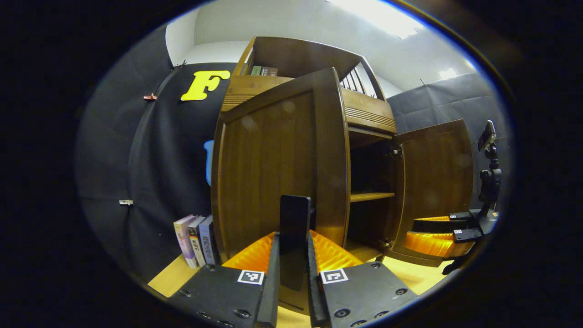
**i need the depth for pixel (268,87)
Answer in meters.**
Around 0.346 m.

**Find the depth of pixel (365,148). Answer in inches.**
Roughly 23.5 in from the viewpoint.

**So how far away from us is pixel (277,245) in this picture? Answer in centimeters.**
Pixel (277,245) sits about 10.8 cm away.

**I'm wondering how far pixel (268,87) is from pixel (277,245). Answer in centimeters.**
It's about 40.6 cm.

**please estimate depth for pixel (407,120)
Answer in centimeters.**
It's about 86.8 cm away.

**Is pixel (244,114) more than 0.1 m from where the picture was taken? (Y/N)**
Y

